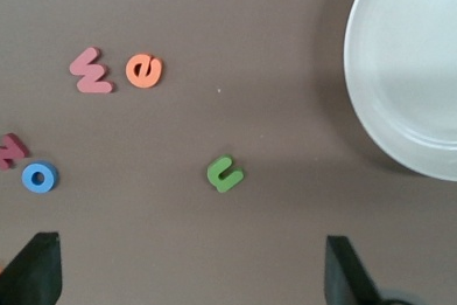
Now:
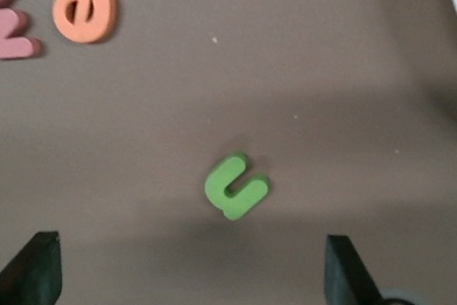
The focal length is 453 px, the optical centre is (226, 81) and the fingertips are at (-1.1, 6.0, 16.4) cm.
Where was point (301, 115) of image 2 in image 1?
[264, 135]
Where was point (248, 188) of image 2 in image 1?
[232, 175]
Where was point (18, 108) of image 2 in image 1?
[97, 121]
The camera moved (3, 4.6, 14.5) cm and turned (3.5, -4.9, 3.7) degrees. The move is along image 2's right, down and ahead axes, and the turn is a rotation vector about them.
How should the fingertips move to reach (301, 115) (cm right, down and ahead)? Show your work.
Same point in image 1: (264, 135)
Lens distortion: small
Without the rotation = (264, 135) rotated by (-3.5, 4.9, -3.7) degrees = (308, 160)
Disparity in y = 160 − 115 = 45 px
Pixels from centre = 160 − 81 = 79 px
Depth = (focal length × move down − pixels from centre × move ahead) / disparity = (453 × 4.6 − 79 × 14.5) / 45 = (2083.8 − 1145.5) / 45 = 938.3 / 45 = 20.9 cm
Right of the camera = (x − centre x) × depth / focal length = (301 − 226) × 20.9 / 453 = 3.5 cm
Down from the camera = (y − centre y) × depth / focal length = (115 − 81) × 20.9 / 453 = 1.6 cm
Offset = (right, down, depth) − fingertips = (3.5, 1.6, 20.9) − (-1.1, 6.0, 16.4) = (4.6, -4.4, 4.5) cm
Would the fingertips close on that exact spot? no
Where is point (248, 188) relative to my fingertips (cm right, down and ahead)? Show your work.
Same point in image 1: (232, 175)
Lens distortion: small
Without the rotation = (232, 175) rotated by (-3.5, 4.9, -3.7) degrees = (278, 203)
Disparity in x = 278 − 248 = 30 px
Pixels from centre = 278 − 226 = 52 px
Depth = (focal length × move right − pixels from centre × move ahead) / disparity = (453 × 3 − 52 × 14.5) / 30 = (1359 − 754) / 30 = 605 / 30 = 20.2 cm
Right of the camera = (x − centre x) × depth / focal length = (248 − 226) × 20.2 / 453 = 1.0 cm
Down from the camera = (y − centre y) × depth / focal length = (188 − 81) × 20.2 / 453 = 4.8 cm
Offset = (right, down, depth) − fingertips = (1.0, 4.8, 20.2) − (-1.1, 6.0, 16.4) = (2.1, -1.2, 3.8) cm
Would the fingertips close on that exact spot? no
